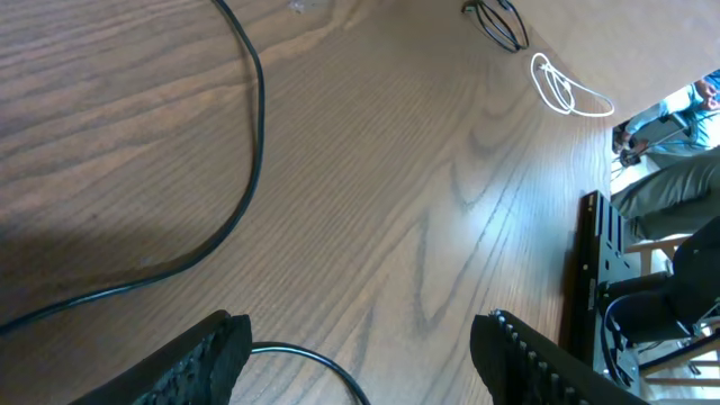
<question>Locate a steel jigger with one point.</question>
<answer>not in frame</answer>
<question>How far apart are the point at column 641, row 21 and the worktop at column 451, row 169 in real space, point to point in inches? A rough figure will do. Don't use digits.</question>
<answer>twenty-three inches</answer>
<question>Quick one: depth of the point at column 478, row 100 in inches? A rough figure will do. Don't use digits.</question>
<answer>nineteen inches</answer>
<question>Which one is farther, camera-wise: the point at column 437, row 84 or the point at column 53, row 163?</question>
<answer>the point at column 437, row 84</answer>
